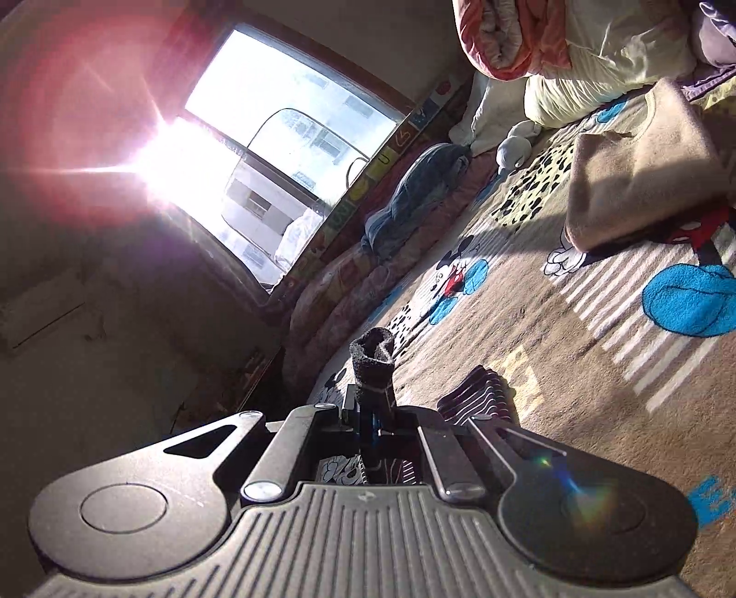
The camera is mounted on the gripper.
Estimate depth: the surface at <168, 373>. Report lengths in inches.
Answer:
80.5 inches.
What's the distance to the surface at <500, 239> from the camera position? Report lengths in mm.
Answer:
679 millimetres.
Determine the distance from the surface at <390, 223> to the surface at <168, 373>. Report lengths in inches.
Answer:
70.3 inches.
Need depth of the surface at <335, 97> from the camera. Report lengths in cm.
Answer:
160.4 centimetres.
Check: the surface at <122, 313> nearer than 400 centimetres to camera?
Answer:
Yes.
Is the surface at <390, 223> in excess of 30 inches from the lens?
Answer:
Yes.
